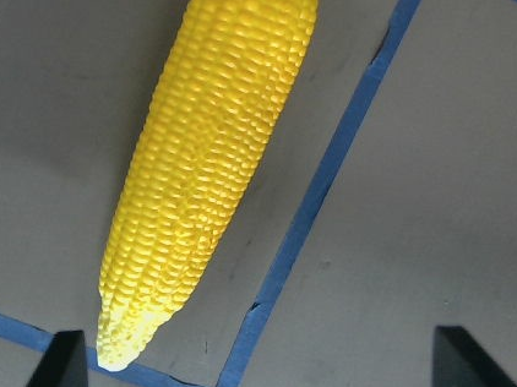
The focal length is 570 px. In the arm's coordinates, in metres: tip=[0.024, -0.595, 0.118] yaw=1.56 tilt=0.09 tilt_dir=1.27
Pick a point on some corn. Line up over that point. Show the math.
Corn: at (244, 37)
Where the gripper would land: (218, 233)
Gap right in the picture ≈ 0.006 m
Gap up in the picture ≈ 0.087 m
Picture right, in the arm's axes = (cos(yaw), sin(yaw)) = (cos(1.56), sin(1.56)) = (0.011, 1.000)
Picture up, in the arm's axes = (-sin(yaw), cos(yaw)) = (-1.000, 0.011)
Move = gap right * picture right + gap up * picture up = 0.006 * (0.011, 1.000) + 0.087 * (-1.000, 0.011) = (-0.087, 0.007) m
New position = tip + move = (0.024, -0.595) + (-0.087, 0.007) = (-0.063, -0.588) m
Length of the move = sqrt((-0.087)^2 + 0.007^2) = 0.087 m
Lined up before moving (within 0.02 m)? 0.087 >= 0.02, so no
